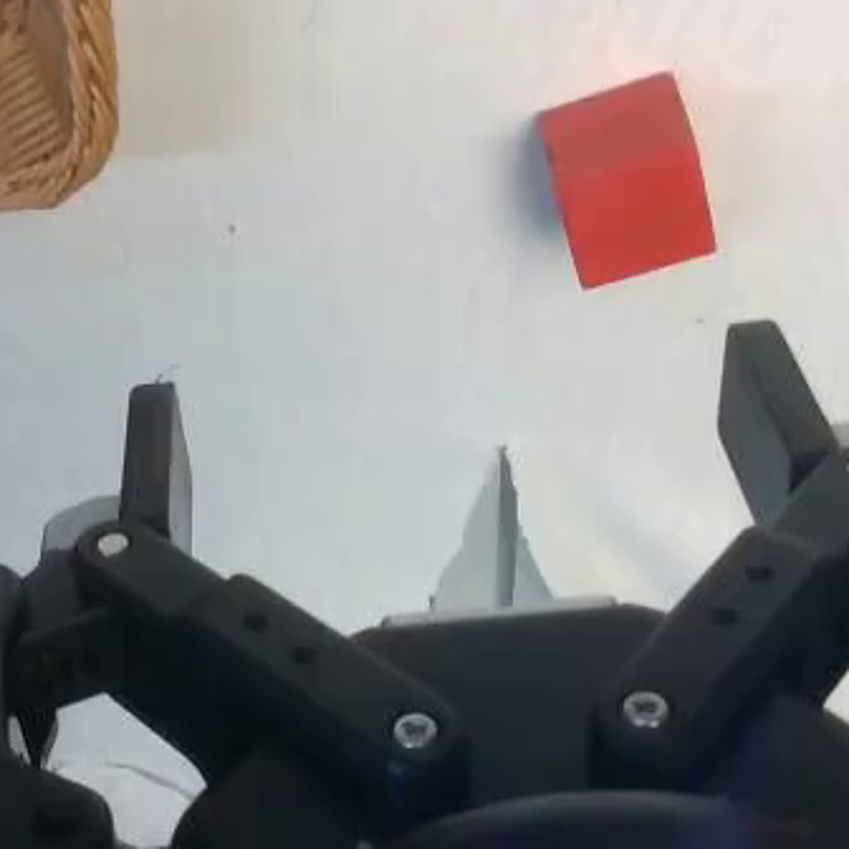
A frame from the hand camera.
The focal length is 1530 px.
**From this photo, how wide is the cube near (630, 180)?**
51 millimetres.

